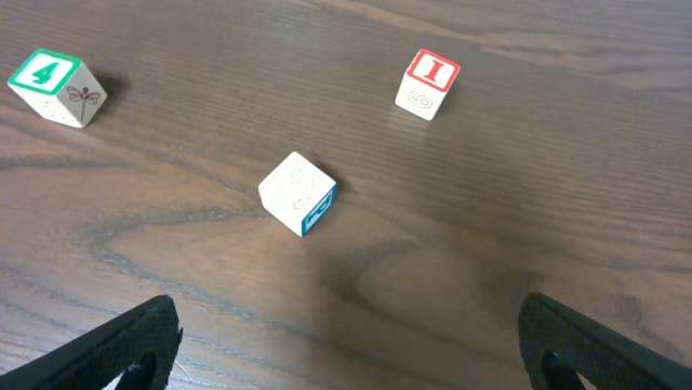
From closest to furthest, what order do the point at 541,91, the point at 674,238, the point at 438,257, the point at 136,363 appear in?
the point at 136,363, the point at 438,257, the point at 674,238, the point at 541,91

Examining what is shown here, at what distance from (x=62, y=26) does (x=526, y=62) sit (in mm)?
359

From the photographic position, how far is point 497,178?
23.7 cm

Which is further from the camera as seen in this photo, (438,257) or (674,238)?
(674,238)

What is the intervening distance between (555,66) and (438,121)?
0.126 meters

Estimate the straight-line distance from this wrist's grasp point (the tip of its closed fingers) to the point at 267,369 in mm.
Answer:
103

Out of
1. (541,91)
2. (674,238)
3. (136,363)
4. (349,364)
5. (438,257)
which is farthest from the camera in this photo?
(541,91)

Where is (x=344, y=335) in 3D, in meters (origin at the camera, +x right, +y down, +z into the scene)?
(0.001, 0.075, 0.185)

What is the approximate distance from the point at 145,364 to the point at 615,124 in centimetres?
33.2

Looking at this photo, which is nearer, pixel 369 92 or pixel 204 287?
pixel 204 287

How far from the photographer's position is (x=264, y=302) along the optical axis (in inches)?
7.40

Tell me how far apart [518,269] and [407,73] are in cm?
14.0

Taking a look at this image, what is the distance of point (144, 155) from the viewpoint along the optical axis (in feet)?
0.714

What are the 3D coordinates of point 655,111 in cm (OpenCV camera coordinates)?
(25.2, -6.6, 27.9)

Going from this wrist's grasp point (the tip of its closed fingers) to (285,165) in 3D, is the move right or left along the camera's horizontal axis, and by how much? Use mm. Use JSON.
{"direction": "left", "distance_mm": 31}

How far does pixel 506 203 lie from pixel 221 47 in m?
0.232

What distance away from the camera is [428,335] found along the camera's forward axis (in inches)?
7.45

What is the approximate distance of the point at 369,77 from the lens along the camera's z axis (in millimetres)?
264

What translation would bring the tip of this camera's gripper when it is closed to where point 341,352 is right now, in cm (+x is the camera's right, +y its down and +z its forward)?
(-0.1, 4.8, 8.6)

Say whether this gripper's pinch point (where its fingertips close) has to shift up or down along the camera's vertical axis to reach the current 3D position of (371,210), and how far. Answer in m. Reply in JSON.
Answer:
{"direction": "up", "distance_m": 0.024}

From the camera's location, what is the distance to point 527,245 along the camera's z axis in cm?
21.8

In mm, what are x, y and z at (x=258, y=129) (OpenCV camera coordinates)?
(-56, -43, 234)

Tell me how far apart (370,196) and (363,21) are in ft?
0.523

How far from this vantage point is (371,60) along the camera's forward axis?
27.1cm

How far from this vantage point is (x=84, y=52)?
247 millimetres

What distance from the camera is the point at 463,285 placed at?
20.3 cm

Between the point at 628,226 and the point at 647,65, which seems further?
the point at 647,65
